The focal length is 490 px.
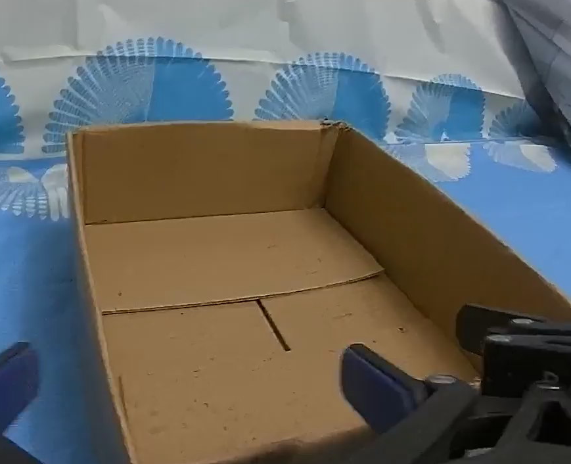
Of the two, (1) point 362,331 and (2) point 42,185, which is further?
(2) point 42,185

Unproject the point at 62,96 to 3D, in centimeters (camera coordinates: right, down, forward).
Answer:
(-28.4, -17.9, 56.9)

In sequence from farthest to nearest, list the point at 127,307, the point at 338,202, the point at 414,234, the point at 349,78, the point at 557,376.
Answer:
the point at 349,78 → the point at 338,202 → the point at 414,234 → the point at 127,307 → the point at 557,376

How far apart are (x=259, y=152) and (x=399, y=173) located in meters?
0.142

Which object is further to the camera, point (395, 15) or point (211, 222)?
point (395, 15)

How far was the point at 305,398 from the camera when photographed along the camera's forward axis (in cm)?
32.9

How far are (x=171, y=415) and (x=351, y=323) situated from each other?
171mm

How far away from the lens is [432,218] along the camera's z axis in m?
0.409

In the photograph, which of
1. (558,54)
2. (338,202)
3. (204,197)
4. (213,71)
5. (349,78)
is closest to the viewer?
(204,197)

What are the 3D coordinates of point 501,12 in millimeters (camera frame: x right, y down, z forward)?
(502, -476, 936)

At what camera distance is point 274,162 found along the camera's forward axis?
19.88 inches

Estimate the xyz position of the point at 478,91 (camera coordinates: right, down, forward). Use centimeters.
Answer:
(41.9, -29.1, 95.5)

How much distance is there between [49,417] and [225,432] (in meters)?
0.125

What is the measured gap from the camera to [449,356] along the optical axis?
0.381m

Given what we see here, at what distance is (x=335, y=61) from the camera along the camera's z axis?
0.767 meters

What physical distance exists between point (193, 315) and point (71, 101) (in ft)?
1.210

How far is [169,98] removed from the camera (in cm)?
65.1

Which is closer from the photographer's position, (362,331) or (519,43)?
(362,331)

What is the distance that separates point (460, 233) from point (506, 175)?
0.550 m

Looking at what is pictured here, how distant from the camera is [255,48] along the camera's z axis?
2.284 feet

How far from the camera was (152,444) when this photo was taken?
276mm

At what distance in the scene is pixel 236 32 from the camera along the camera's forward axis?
67.2 centimetres

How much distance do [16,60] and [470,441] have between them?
632 mm
